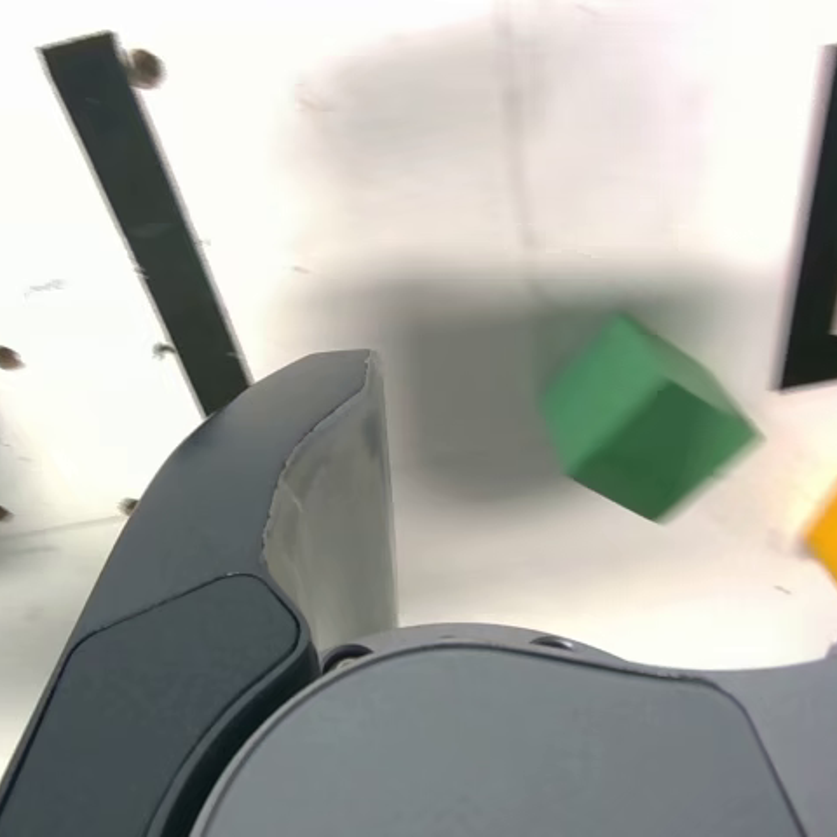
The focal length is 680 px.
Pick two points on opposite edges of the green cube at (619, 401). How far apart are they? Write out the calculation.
True size ≈ 5.4 cm
Edge pixels: (576, 354), (698, 488)
Size in the image = √((698 - 576)² + (488 - 354)²) = 181 px
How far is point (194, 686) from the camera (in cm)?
6.6
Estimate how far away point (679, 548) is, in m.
0.273
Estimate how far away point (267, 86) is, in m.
0.169
